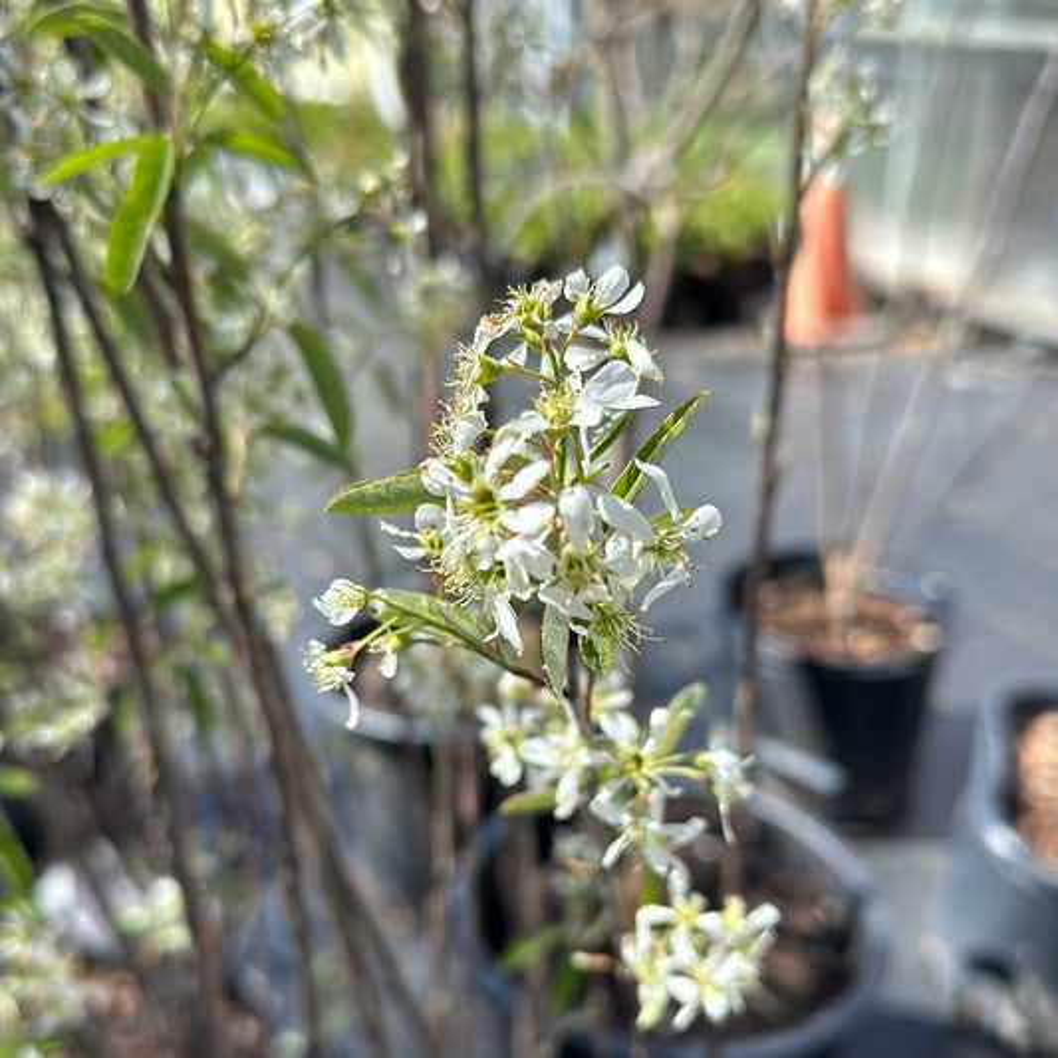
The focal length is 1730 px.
1. Estimate how far from the lens the black plastic nursery pot at column 745, row 1033 is.
41.6 in
2. does the pot rim at column 820, row 1017 exceed 82 in in distance from the camera
no
3. How far off is the spot at pixel column 266, row 386 from whoever took this picture?
33.5 in
4. how far away is the black plastic nursery pot at column 745, row 1033 from the pot rim at column 820, row 1017
3.0 in
5. Is the spot at pixel column 568, row 598 more than 38 in from where the picture was taken?
no
6. Let me know the depth of the spot at pixel column 423, row 608.
24.1 in
7. depth from camera for the spot at pixel column 854, row 122
33.0 in
8. From the spot at pixel column 423, row 608, how far is the spot at pixel column 266, row 386?
10.8 in
